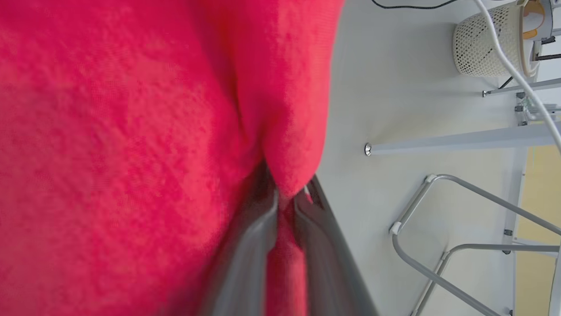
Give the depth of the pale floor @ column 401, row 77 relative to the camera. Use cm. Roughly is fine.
95 cm
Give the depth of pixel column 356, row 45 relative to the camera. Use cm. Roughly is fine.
79 cm
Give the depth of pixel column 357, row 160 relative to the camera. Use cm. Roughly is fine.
81 cm
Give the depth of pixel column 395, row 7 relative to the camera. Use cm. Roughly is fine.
89 cm
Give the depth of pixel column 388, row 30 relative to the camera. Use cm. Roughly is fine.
89 cm
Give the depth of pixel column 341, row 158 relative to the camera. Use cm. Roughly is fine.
76 cm
